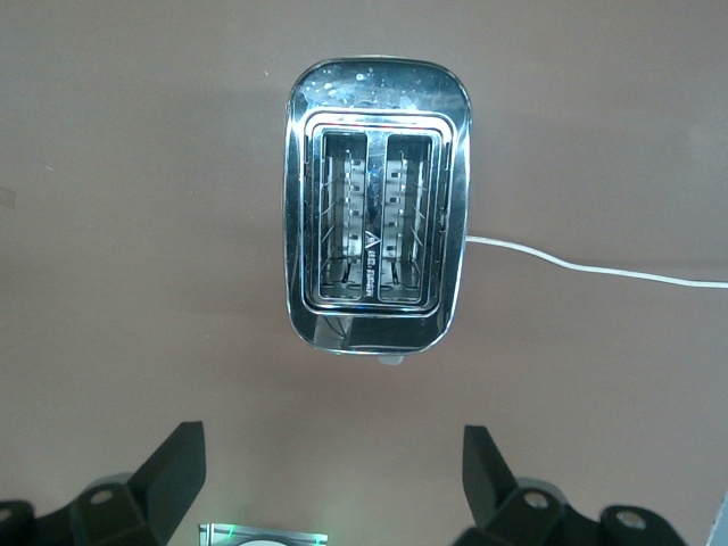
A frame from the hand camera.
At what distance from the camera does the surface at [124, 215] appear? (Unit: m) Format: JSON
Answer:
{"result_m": 0.550}
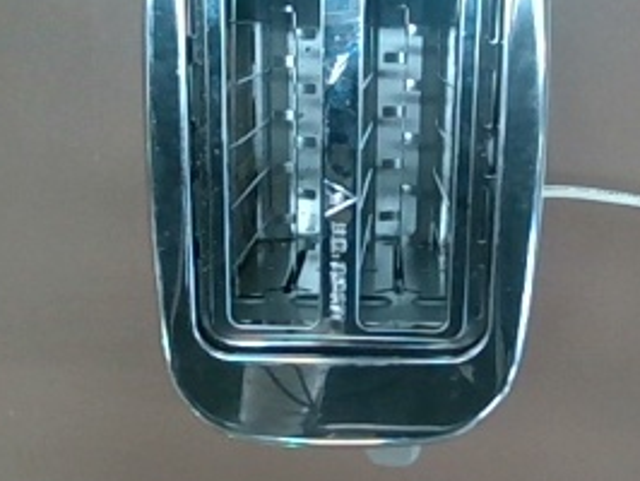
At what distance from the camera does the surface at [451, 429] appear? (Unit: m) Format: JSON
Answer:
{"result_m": 0.381}
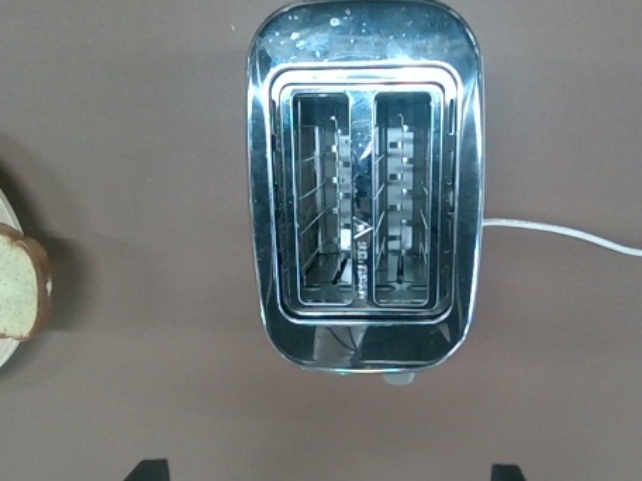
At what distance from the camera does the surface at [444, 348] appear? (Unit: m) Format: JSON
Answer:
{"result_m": 0.370}
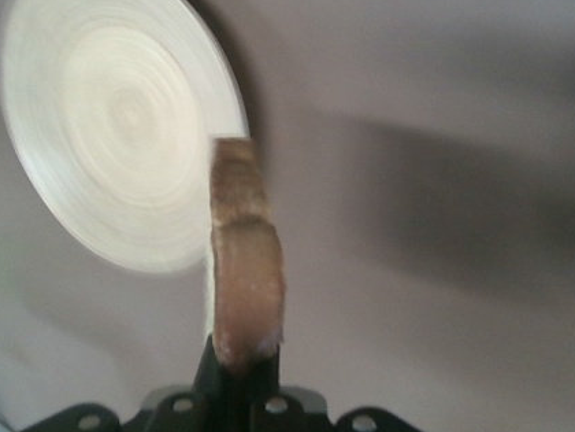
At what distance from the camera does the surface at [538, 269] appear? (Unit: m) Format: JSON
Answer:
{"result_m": 0.401}
